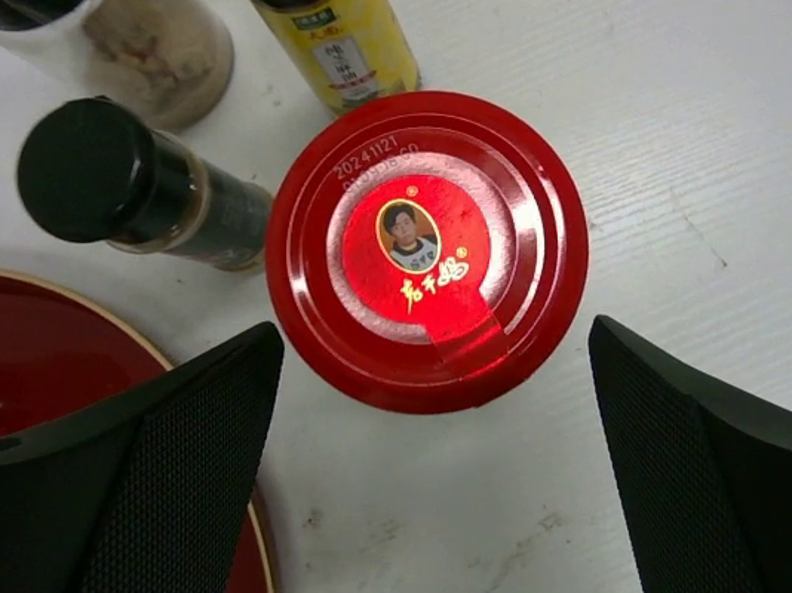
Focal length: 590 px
[INFO] measured fingertip distance to the slim amber bottle seen at column 325, row 0: 9.8 cm
[INFO] gripper tip distance to the small black-capped bottle seen at column 140, row 186: 9.0 cm
